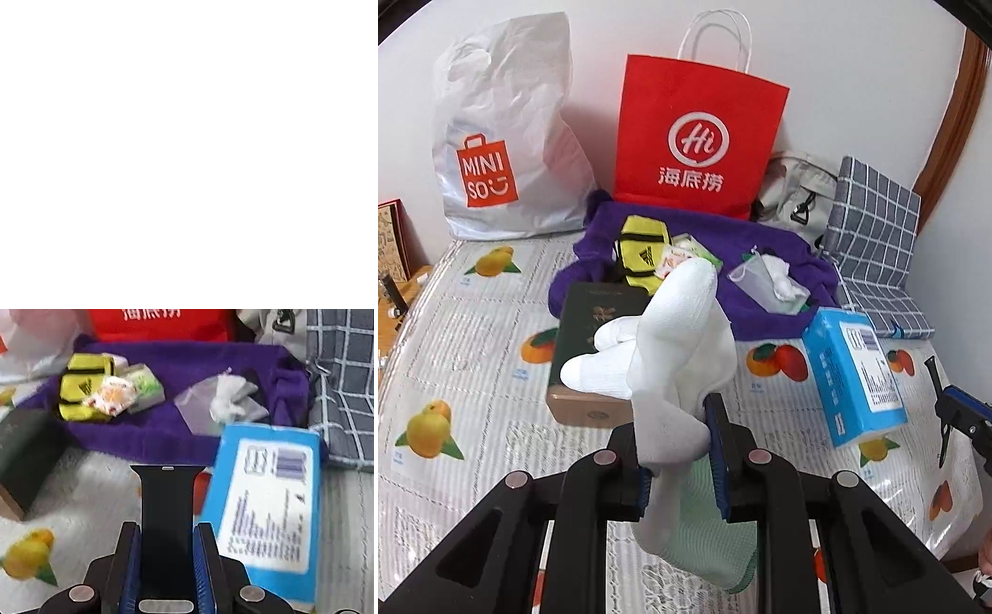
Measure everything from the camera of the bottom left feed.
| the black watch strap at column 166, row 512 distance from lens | 129 mm |
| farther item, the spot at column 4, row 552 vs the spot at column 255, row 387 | the spot at column 255, row 387 |
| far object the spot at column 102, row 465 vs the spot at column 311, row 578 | the spot at column 102, row 465 |
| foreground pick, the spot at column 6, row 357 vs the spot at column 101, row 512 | the spot at column 101, row 512 |
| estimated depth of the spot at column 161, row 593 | 113 mm |
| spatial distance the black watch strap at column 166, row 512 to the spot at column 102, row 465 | 248 mm |
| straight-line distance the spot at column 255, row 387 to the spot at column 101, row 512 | 244 mm |
